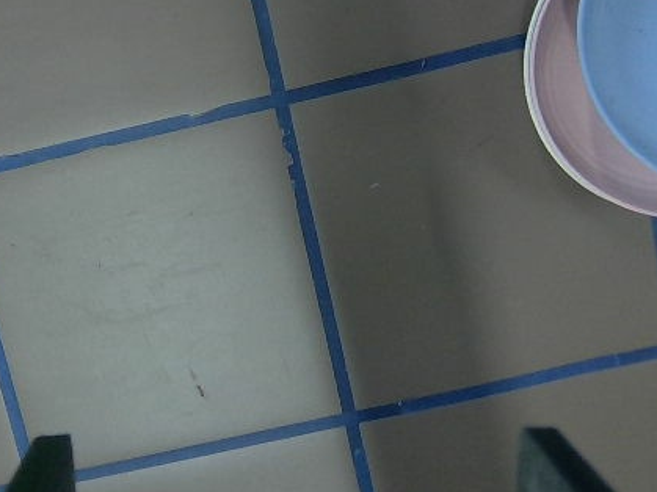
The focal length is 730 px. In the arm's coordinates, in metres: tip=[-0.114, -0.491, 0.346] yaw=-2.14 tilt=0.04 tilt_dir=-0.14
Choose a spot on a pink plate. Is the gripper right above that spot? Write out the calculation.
Pink plate: at (573, 132)
Spot straight below the gripper: (264, 228)
Offset right in the image ≈ 0.210 m
Offset up in the image ≈ 0.063 m
Image right, in the arm's axes = (cos(yaw), sin(yaw)) = (cos(-2.14), sin(-2.14)) = (-0.539, -0.842)
Image up, in the arm's axes = (-sin(yaw), cos(yaw)) = (0.842, -0.539)
Move = offset right × image right + offset up × image up = 0.210 × (-0.539, -0.842) + 0.063 × (0.842, -0.539) = (-0.060, -0.211) m
New position = tip + move = (-0.114, -0.491) + (-0.060, -0.211) = (-0.174, -0.702) m
Length of the move = √((-0.060)² + (-0.211)²) = 0.219 m
Lined up (within 0.02 m)? 0.219 ≥ 0.02, so no
